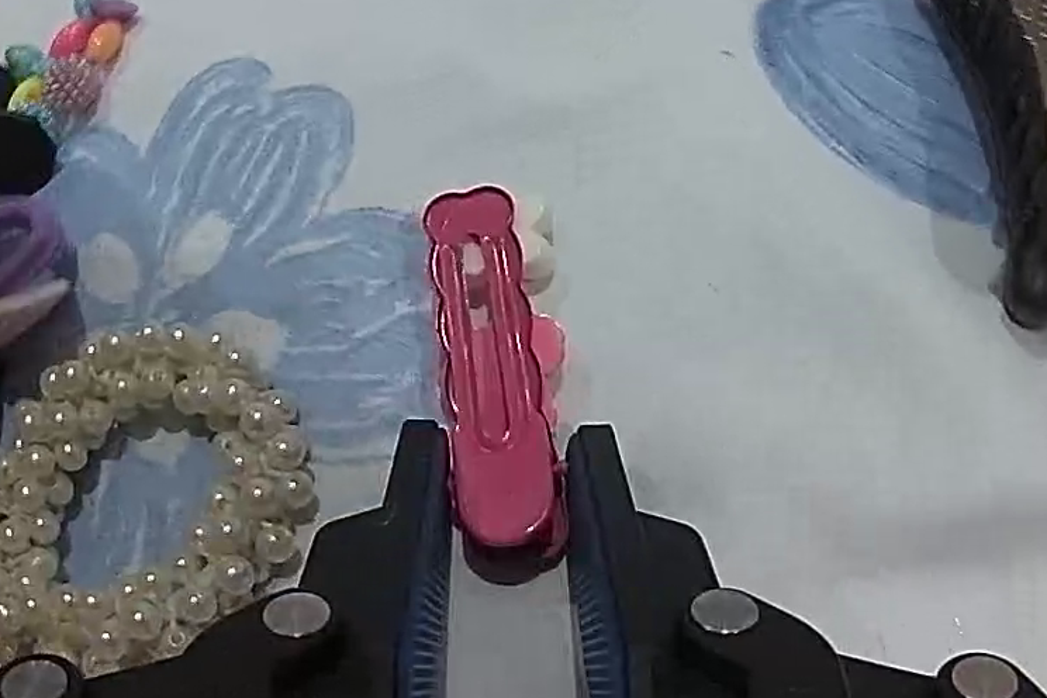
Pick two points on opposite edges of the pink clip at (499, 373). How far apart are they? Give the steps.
Real size ≈ 1.4 cm
Edges: (444, 382), (540, 368)
Size in the image = √((540 − 444)² + (382 − 368)²) = 97 px
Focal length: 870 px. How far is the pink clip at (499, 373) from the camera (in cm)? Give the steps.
Distance from the camera = focal length × real size / size in the image = 870 × 1.4 / 97 = 12.6 cm
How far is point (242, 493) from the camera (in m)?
0.12
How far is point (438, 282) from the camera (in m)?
0.14
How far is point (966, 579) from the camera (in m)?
0.11
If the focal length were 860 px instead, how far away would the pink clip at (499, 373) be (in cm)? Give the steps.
Distance from the camera = focal length × real size / size in the image = 860 × 1.4 / 97 = 12.4 cm
